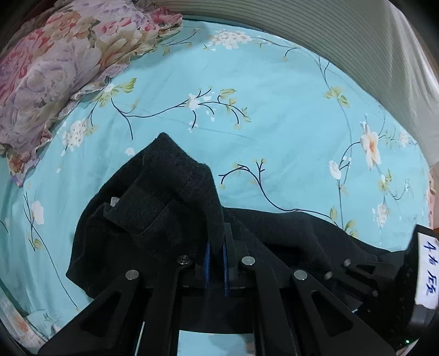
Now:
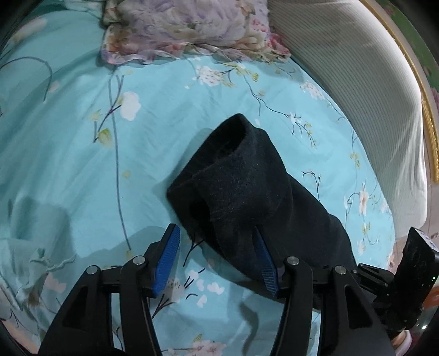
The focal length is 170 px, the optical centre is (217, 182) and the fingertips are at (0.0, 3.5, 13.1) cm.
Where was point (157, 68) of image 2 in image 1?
[41, 164]
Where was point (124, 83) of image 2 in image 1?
[28, 199]
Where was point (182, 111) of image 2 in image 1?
[62, 197]
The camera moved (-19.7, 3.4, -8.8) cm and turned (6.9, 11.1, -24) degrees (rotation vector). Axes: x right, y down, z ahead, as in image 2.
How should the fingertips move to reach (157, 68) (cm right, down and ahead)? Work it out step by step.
In image 1: (41, 164)
Lens distortion: too large to triangulate
Estimated depth ≈ 20.9 cm
Right of the camera ≈ -9.5 cm
Down from the camera ≈ -17.9 cm
Offset = (right, down, depth) − fingertips = (-9.5, -17.9, 20.9) − (0.0, 3.5, 13.1) = (-9.5, -21.4, 7.8) cm
Between the fingers? no
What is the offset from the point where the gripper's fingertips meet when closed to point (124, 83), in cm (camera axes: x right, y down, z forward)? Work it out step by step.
In image 1: (28, 199)
Lens distortion: too large to triangulate
Estimated depth ≈ 18.1 cm
Right of the camera ≈ -13.1 cm
Down from the camera ≈ -14.0 cm
Offset = (right, down, depth) − fingertips = (-13.1, -14.0, 18.1) − (0.0, 3.5, 13.1) = (-13.1, -17.5, 5.0) cm
Between the fingers? no
